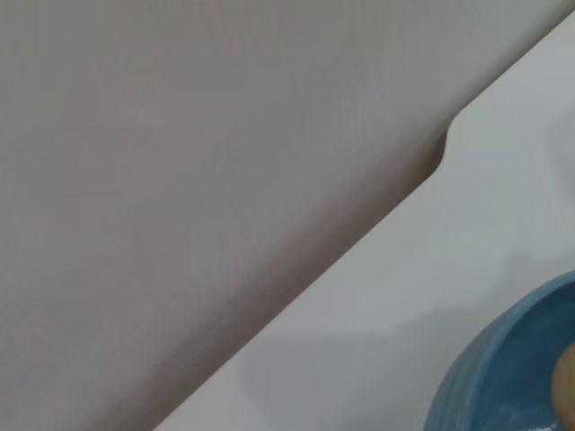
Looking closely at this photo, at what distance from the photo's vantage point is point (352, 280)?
0.37 meters

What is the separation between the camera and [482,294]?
1.145 feet

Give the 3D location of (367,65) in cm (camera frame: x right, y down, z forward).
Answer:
(5.3, -9.4, 34.1)

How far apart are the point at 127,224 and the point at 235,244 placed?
3.45 inches

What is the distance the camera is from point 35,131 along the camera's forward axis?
0.705 feet

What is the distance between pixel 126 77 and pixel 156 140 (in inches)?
1.45

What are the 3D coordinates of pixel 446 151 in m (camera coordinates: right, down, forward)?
(0.127, -0.051, 0.424)

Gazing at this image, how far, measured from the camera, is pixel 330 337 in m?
0.35

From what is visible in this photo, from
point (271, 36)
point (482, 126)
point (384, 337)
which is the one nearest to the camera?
point (271, 36)

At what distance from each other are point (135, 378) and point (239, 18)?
0.23m

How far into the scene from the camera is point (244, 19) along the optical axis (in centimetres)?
25.4

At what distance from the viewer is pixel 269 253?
378 mm

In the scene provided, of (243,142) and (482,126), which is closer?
(243,142)

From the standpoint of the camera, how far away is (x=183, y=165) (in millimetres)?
279

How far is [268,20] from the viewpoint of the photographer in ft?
0.87

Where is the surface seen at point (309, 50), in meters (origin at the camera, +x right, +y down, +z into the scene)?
(0.015, -0.090, 0.296)

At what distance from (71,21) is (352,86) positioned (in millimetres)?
186

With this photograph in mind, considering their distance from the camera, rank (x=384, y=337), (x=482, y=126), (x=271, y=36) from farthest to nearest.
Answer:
(x=482, y=126) > (x=384, y=337) > (x=271, y=36)

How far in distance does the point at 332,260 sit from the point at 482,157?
13.9 cm

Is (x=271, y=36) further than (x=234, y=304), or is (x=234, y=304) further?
(x=234, y=304)

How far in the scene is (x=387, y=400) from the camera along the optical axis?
0.32 m

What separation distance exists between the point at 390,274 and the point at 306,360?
8.1 centimetres
